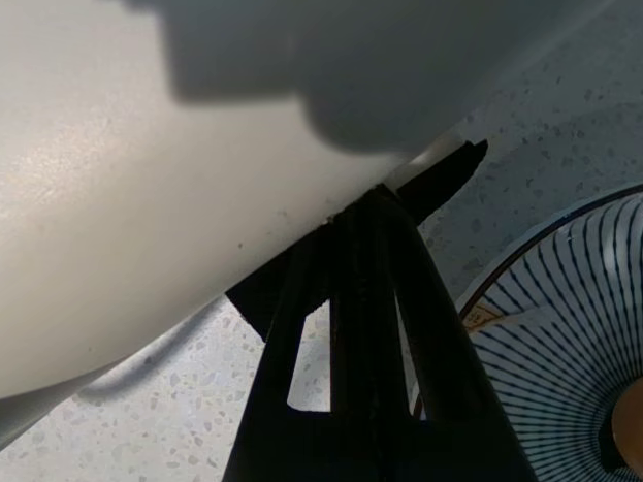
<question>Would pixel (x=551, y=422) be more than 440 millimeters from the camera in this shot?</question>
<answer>No</answer>
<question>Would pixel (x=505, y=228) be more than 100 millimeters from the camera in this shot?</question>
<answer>Yes</answer>
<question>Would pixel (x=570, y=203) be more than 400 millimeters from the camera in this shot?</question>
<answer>No</answer>
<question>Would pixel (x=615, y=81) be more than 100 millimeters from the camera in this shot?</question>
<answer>Yes</answer>
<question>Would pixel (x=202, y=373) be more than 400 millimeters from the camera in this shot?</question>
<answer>No</answer>
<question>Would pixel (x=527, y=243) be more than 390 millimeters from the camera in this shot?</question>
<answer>No</answer>
